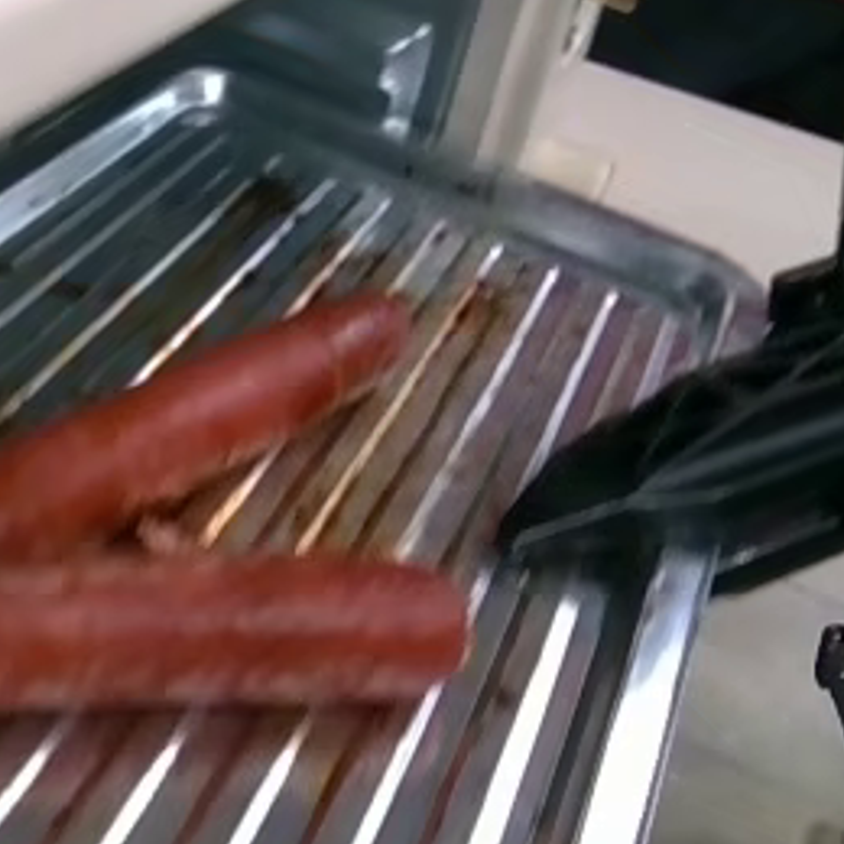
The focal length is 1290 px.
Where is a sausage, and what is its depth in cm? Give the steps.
Pixel: (50, 491)
Edge pixels: (137, 387), (184, 490)
Span in the image = √((184 − 137)² + (490 − 387)²) = 113 px
Physical span ≈ 1.8 cm
Distance from the camera = focal length × physical span / span in the image = 1290 × 1.8 / 113 = 20.5 cm
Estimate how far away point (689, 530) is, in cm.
19.4
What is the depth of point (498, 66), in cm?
28.4
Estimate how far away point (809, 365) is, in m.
0.197
